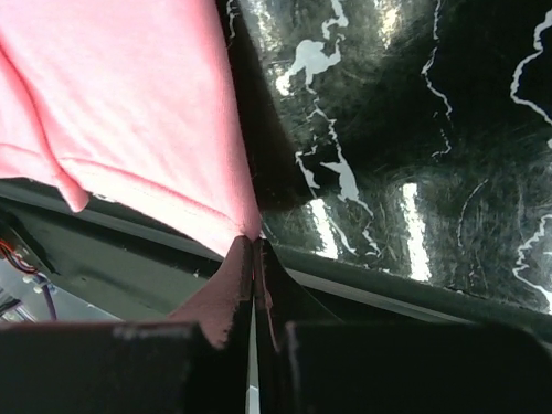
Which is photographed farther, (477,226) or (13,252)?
(13,252)

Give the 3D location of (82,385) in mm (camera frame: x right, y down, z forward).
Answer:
(-14, 13, 31)

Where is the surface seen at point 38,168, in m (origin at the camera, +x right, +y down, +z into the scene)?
(-0.129, -0.021, 0.227)

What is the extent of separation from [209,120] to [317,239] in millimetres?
58

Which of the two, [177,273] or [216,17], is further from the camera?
[177,273]

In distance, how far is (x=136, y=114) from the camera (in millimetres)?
152

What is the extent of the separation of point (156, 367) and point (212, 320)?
0.161 feet

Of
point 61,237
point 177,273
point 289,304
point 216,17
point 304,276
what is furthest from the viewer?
point 61,237

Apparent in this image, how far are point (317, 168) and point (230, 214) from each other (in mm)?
38

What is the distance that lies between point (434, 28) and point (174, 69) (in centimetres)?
7.4

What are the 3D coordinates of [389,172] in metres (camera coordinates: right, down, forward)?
(0.031, -0.010, 0.120)

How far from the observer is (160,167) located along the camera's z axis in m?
0.165

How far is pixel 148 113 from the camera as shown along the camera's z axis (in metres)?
0.148

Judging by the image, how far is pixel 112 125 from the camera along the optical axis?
165 mm

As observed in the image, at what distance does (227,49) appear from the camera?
11.9cm

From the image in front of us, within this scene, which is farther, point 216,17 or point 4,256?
point 4,256

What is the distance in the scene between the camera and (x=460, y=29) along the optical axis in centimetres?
8.6

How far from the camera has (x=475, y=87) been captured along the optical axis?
92 millimetres

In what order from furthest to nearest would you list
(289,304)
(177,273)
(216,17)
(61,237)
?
(61,237)
(177,273)
(216,17)
(289,304)

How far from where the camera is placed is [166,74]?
0.131 meters

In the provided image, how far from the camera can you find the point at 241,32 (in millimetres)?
113

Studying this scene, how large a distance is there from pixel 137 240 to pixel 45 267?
0.652 ft

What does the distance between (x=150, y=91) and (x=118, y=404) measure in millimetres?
124
